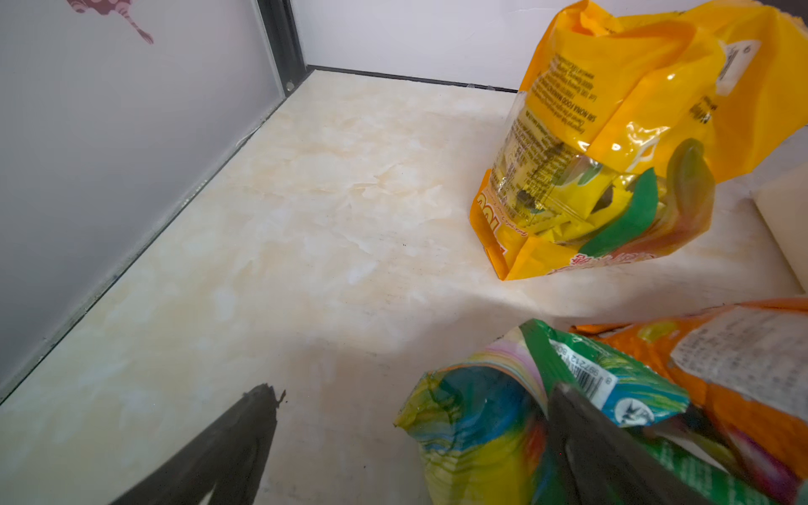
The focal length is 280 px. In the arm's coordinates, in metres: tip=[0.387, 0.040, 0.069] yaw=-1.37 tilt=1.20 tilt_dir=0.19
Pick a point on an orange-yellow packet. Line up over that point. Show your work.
Orange-yellow packet: pixel (730, 351)
Spot straight below the gripper: (405, 424)
Gap right in the picture ≈ 0.118 m
Gap up in the picture ≈ 0.015 m
Picture right, in the arm's axes = (cos(yaw), sin(yaw)) = (cos(-1.37), sin(-1.37)) = (0.199, -0.980)
Picture up, in the arm's axes = (-sin(yaw), cos(yaw)) = (0.980, 0.199)
Move = gap right × picture right + gap up × picture up = 0.118 × (0.199, -0.980) + 0.015 × (0.980, 0.199) = (0.038, -0.113) m
Target = tip + move = (0.387, 0.040) + (0.038, -0.113) = (0.425, -0.073) m
Length of the move = √(0.038² + (-0.113)²) = 0.119 m
Lined up to begin with (within 0.02 m)? 0.119 ≥ 0.02, so no
